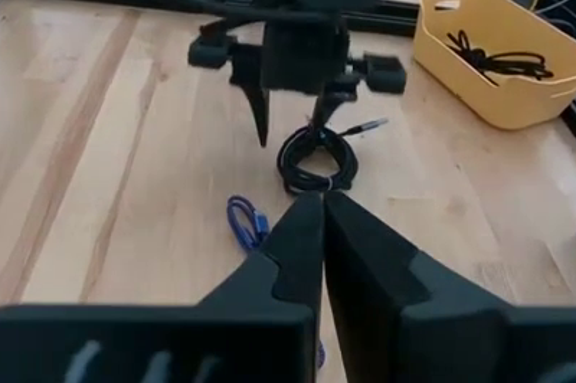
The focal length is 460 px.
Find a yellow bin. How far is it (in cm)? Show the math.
Position in the image: (523, 102)
Edges: (420, 11), (568, 103)
Apparent size = sqrt((568 - 420)^2 + (103 - 11)^2) = 174 px
Actual size: about 19.9 cm
Distance from the camera = focal length * actual size / apparent size = 460 * 19.9 / 174 = 52.6 cm
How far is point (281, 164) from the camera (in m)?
0.418
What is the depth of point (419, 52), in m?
0.586
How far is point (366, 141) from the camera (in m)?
0.474
